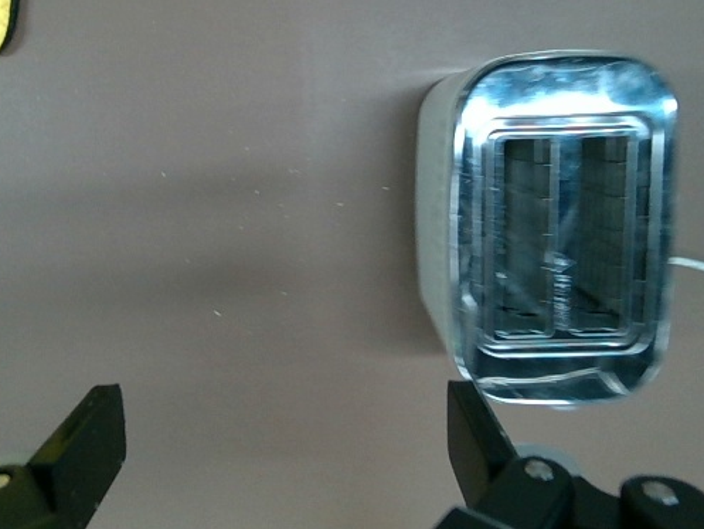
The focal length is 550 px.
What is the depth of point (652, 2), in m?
0.522
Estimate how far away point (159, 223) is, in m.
0.562
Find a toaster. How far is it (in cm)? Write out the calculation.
Pixel: (558, 226)
Endpoints: (477, 68), (645, 382)
Size in pixels = sqrt((645 - 477)**2 + (382 - 68)**2) = 356 px
Actual size ~ 25.3 cm
Depth = focal length * actual size / size in pixels = 550 * 25.3 / 356 = 39.1 cm
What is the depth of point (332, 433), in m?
0.588
